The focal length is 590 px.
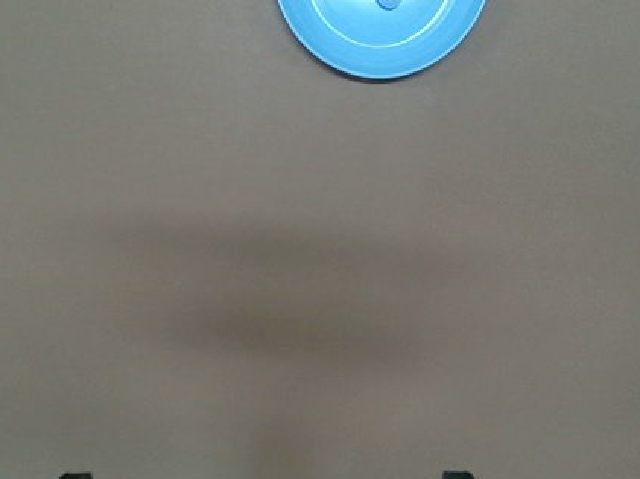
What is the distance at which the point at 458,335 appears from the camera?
25.26 inches

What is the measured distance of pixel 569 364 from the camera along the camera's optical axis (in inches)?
25.63

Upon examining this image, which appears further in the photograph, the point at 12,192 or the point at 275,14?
the point at 12,192

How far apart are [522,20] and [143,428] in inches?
23.20

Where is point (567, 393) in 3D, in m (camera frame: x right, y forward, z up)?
(0.278, 0.659, -0.173)

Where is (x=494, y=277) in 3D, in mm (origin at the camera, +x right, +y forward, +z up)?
(184, 626, -41)

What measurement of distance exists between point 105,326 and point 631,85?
23.36 inches

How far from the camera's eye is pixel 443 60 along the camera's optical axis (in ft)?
1.88

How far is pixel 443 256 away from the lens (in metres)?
0.62

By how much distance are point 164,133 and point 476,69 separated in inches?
12.23

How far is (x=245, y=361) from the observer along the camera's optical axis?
25.54 inches

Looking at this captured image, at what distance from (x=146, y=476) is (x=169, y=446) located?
0.172 ft

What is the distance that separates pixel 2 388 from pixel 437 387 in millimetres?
495

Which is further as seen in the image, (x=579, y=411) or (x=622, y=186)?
(x=579, y=411)

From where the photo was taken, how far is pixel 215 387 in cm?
65.6

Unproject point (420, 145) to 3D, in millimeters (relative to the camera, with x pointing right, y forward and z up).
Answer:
(99, 592, 93)

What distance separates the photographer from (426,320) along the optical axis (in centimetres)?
63.7

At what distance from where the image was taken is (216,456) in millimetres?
678

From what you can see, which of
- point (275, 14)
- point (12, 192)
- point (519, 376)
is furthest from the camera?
point (519, 376)

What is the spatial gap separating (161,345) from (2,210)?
21.9cm

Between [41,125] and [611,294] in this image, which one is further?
[611,294]

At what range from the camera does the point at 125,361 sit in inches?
25.53

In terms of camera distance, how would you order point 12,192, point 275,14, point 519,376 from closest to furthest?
1. point 275,14
2. point 12,192
3. point 519,376
